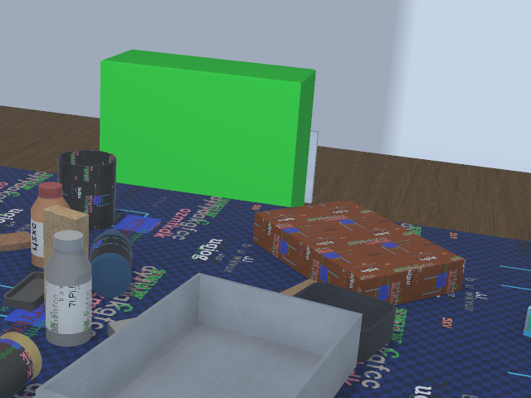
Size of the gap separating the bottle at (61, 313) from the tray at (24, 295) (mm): 53
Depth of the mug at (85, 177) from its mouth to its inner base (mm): 93
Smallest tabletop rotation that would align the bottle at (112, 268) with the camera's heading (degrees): 10
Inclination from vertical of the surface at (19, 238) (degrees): 89
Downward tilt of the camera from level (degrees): 19
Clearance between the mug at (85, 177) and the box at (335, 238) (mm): 211
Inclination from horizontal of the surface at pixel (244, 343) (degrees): 0
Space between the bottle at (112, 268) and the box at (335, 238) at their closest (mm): 197
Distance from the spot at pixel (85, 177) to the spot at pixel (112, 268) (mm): 232
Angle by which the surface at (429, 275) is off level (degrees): 90
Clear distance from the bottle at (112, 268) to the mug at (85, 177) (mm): 100
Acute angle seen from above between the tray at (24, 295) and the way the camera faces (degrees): 11
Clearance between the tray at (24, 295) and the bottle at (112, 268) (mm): 34
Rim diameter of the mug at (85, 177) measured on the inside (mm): 80
